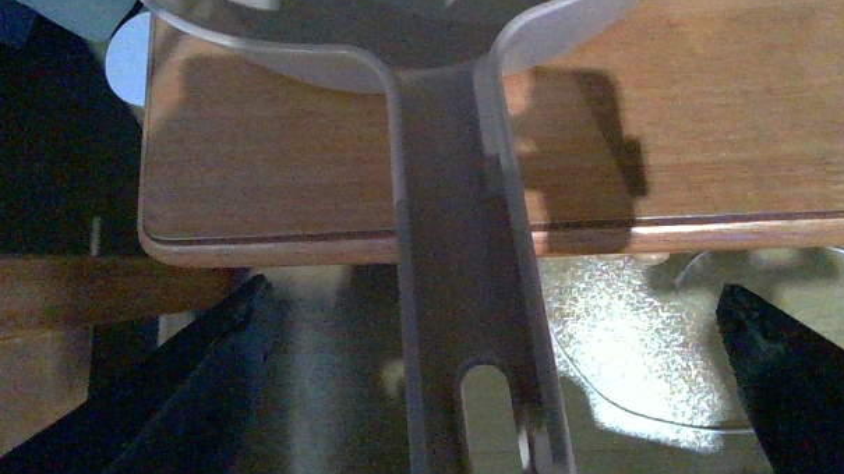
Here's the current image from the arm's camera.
Q: If a cursor that belongs on the nightstand at [726, 120] sat on the dustpan handle at [449, 261] instead, which way would it be off, right or left?
(1) right (2) left
A: 2
Q: Shove the nightstand at [726, 120] toward the dustpan handle at [449, 261]: does it go left or right in this picture?
(1) right (2) left
A: 2
